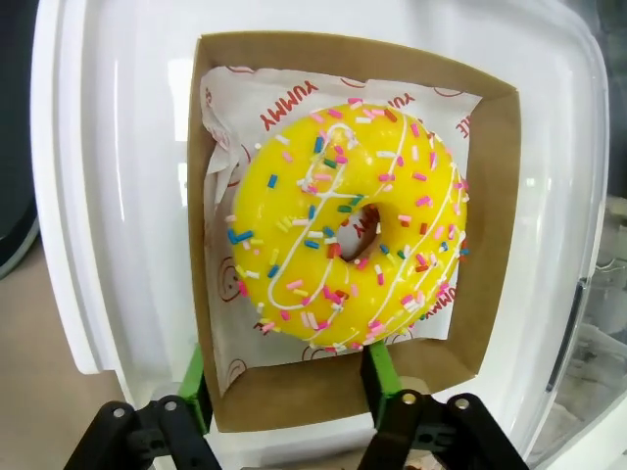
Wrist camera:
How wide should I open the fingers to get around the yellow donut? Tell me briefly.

Probably around 0.089 m.

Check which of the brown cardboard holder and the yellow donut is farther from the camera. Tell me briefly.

That's the brown cardboard holder.

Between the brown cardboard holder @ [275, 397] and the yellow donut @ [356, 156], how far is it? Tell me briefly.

They're about 0.103 m apart.

